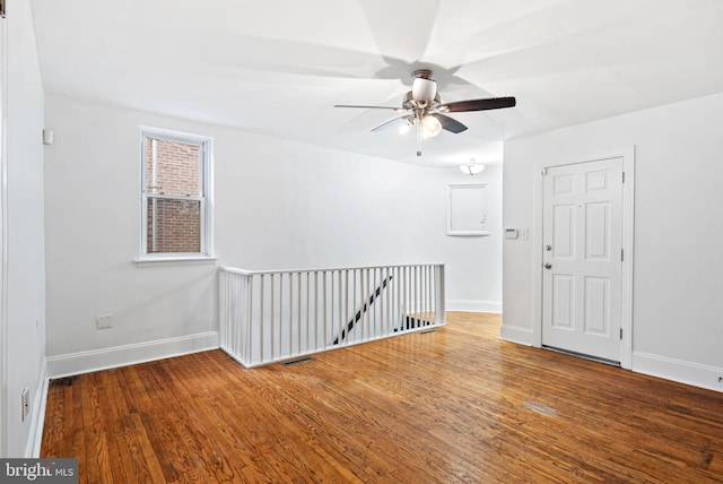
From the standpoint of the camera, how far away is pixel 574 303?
3895 millimetres

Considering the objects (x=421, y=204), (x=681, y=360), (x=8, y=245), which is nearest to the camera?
(x=8, y=245)

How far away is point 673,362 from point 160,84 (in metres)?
4.97

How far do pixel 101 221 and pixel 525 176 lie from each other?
4497 mm

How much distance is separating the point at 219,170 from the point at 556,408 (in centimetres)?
386

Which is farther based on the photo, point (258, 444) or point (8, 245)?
point (258, 444)

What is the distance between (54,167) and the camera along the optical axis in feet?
10.3

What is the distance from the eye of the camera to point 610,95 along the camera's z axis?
3.03m

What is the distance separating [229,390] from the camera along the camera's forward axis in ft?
9.53

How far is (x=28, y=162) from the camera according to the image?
6.60 feet

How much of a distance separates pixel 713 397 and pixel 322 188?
4.38 m

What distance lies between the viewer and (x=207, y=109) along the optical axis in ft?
11.4

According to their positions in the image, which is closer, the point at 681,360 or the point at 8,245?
the point at 8,245

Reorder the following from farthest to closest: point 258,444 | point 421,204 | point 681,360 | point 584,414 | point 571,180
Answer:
point 421,204 > point 571,180 > point 681,360 > point 584,414 > point 258,444

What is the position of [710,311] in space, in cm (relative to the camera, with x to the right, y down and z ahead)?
(292, 58, 304)

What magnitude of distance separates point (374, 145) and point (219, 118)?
6.48 feet

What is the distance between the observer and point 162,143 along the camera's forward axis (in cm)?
381

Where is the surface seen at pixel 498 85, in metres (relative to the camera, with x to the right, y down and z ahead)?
(1.07, -1.22, 2.83)

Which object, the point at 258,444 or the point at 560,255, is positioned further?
the point at 560,255

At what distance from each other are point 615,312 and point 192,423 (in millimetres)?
3863

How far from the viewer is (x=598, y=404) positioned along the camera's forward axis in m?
2.71

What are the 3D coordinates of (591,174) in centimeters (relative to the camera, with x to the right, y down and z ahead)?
(239, -70, 377)

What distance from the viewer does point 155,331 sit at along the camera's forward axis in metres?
3.64
